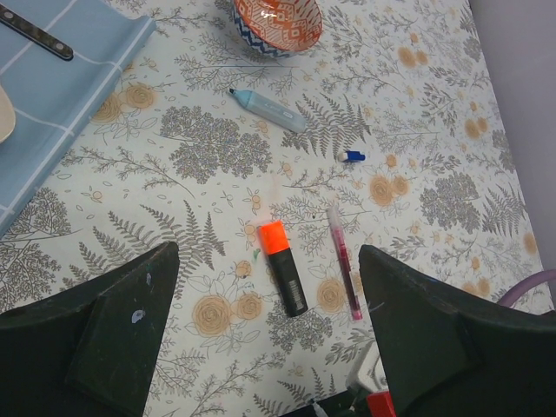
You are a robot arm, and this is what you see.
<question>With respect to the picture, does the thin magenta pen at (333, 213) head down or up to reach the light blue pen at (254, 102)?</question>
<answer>up</answer>
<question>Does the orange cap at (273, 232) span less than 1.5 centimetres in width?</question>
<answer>No.</answer>
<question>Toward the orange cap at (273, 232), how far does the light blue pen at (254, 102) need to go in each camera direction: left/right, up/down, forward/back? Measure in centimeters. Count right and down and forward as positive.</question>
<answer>2.2, 15.2, -2.9</answer>
